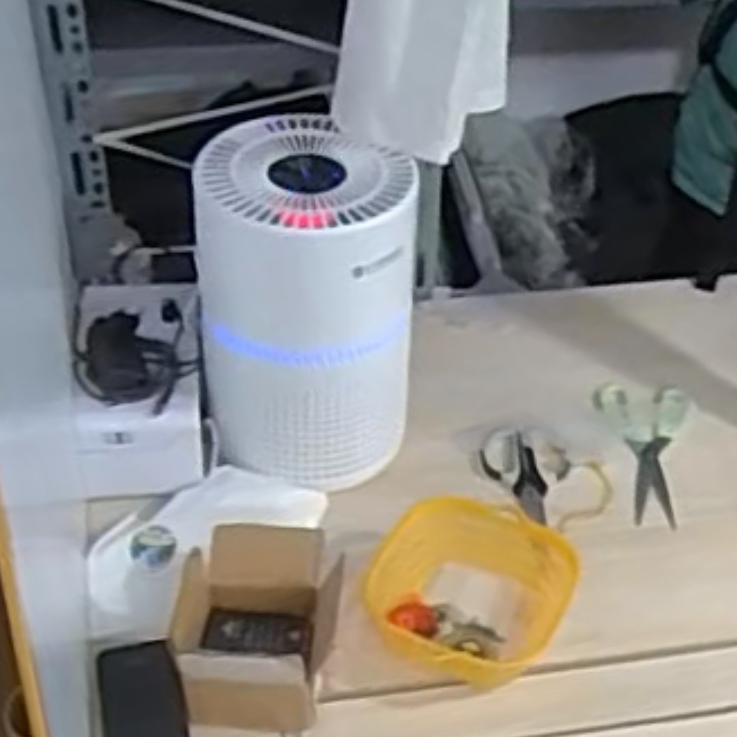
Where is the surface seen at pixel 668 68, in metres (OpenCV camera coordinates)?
(0.602, -0.599, 2.543)

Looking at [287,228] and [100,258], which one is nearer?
[287,228]

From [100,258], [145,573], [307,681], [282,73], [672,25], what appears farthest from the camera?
[672,25]

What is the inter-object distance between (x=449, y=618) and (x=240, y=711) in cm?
20.9

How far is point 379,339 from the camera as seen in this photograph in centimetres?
112.2

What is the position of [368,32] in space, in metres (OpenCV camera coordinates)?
(0.001, -0.314, 1.202)

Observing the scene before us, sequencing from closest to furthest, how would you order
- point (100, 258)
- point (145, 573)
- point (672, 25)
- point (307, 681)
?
point (307, 681) → point (145, 573) → point (100, 258) → point (672, 25)

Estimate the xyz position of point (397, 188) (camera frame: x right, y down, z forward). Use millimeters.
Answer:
(26, -154, 1094)

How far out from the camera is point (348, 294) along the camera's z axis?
42.87 inches

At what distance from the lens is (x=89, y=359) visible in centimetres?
121.2

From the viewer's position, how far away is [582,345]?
55.54 inches

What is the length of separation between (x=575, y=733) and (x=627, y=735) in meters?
0.044

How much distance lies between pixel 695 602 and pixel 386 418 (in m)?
0.333

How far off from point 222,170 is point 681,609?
22.36 inches

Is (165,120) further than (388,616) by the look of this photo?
Yes

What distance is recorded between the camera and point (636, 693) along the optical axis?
1061mm

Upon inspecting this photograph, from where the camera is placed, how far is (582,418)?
1302mm

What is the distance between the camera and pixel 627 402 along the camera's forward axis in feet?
4.375

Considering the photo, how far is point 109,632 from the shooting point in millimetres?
1093

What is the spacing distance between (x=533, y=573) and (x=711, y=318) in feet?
1.563

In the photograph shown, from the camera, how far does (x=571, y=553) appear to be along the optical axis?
1.120m

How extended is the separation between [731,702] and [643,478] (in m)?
0.261

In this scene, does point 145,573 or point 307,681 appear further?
point 145,573
